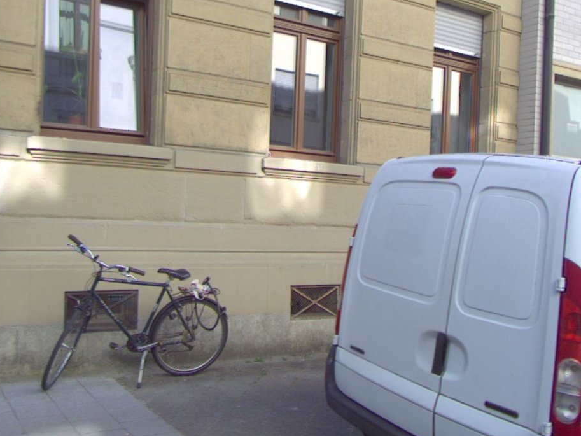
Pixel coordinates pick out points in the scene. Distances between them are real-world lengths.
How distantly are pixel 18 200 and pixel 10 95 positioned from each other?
0.80 metres

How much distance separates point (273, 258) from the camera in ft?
20.6

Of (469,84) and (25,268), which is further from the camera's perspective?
(469,84)

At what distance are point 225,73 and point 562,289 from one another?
4.20m

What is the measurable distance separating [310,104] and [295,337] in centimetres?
649

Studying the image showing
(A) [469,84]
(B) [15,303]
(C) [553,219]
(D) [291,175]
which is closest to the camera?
(C) [553,219]

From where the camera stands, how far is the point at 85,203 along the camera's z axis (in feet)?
17.3

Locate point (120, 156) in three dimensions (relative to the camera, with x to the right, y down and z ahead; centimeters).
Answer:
(-150, -51, 541)

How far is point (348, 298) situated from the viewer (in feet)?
11.4

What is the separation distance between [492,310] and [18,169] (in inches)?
152

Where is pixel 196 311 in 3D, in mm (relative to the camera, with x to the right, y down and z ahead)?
(-801, 758, 5219)

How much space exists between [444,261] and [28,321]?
137 inches

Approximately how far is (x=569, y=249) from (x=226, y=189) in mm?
3932

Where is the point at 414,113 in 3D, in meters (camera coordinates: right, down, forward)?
(1.42, -1.16, 7.40)

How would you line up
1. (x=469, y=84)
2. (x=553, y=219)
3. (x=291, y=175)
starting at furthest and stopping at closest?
(x=469, y=84) → (x=291, y=175) → (x=553, y=219)

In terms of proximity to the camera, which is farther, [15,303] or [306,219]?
[306,219]

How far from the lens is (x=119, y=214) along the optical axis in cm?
543

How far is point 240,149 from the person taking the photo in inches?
242

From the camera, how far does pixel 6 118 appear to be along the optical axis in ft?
16.0

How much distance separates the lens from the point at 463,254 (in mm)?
2839

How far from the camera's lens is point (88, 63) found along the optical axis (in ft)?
18.3

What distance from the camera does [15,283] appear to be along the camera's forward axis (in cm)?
480

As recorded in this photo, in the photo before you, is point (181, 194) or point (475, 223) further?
point (181, 194)
